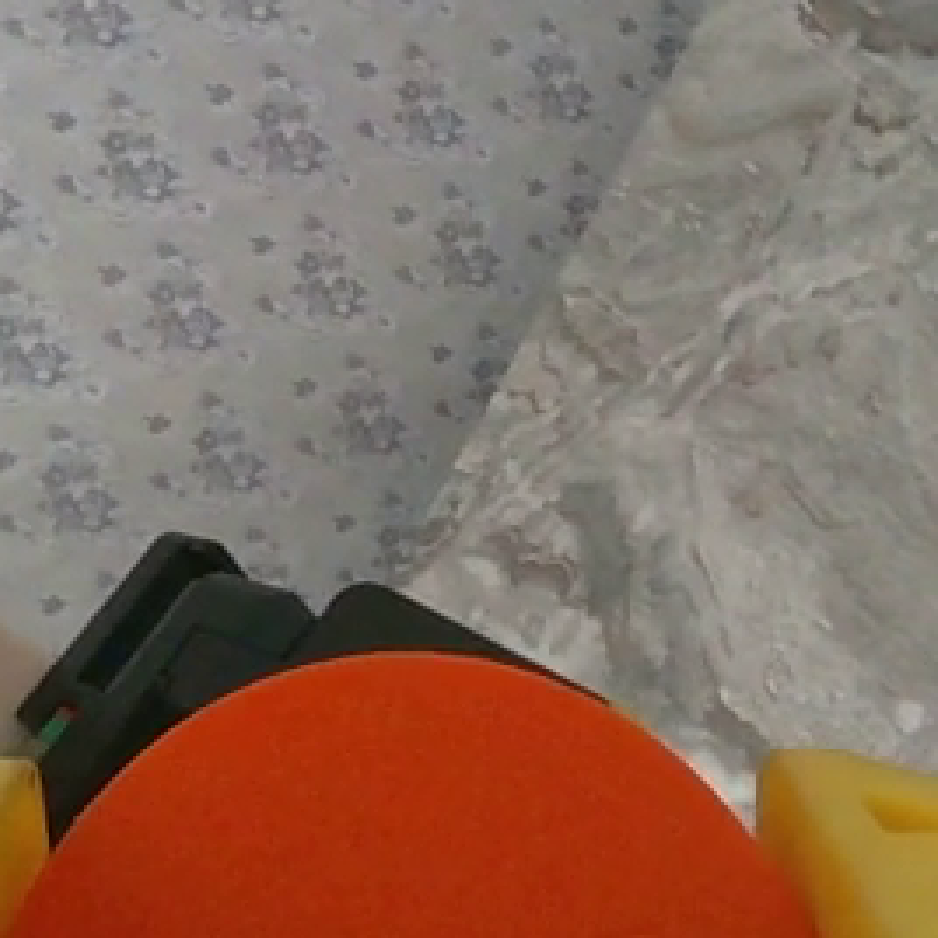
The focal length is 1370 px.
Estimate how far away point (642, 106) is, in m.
0.850
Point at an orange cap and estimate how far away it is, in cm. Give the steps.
Position in the image: (414, 897)
Edge pixels: (29, 897), (796, 897)
Apparent span = 796 - 29 = 767 px
True span: about 4.4 cm
Distance from the camera = focal length * true span / apparent span = 1370 * 4.4 / 767 = 7.9 cm
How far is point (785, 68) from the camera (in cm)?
68.5
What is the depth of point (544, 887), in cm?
7.7
